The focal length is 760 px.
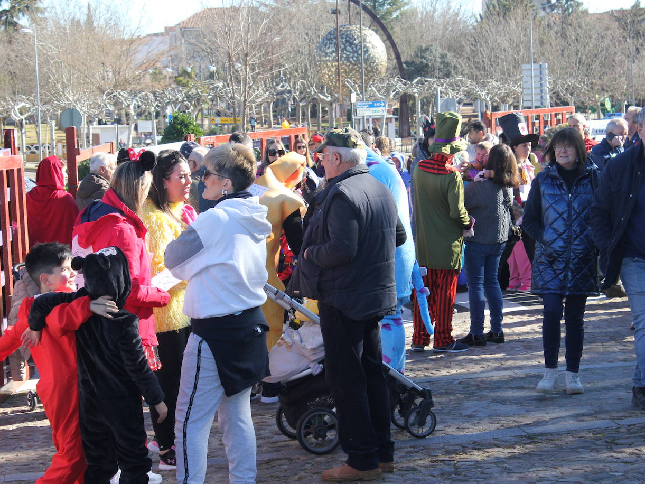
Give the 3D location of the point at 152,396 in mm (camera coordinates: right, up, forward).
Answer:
(-769, -701, 3418)

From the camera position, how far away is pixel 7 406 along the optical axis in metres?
5.56

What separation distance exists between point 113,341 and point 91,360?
18 cm

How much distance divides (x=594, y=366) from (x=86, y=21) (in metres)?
46.1

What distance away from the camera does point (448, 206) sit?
6396 mm

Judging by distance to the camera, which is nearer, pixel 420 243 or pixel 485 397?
pixel 485 397

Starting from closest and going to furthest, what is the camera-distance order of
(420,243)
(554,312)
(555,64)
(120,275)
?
1. (120,275)
2. (554,312)
3. (420,243)
4. (555,64)

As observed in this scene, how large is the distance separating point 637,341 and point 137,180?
3272mm

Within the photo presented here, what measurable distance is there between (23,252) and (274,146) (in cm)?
278

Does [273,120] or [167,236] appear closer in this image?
[167,236]

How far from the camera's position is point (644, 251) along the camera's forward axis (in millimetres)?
4735

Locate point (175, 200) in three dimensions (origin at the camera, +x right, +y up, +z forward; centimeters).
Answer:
(-84, 24, 432)

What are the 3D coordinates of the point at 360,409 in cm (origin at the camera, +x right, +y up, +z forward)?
(19, -86, 387)

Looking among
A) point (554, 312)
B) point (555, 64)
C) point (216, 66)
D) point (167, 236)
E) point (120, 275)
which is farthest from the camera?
point (555, 64)

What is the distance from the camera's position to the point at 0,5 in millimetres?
53272

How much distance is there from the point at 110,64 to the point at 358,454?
152 feet

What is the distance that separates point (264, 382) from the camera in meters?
4.59

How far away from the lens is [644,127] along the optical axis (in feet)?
15.4

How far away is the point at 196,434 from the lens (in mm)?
3443

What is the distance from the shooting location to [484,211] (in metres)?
6.76

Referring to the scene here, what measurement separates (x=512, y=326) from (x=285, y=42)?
38889mm

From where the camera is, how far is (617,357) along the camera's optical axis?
6.29 meters

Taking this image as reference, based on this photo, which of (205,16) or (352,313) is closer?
(352,313)
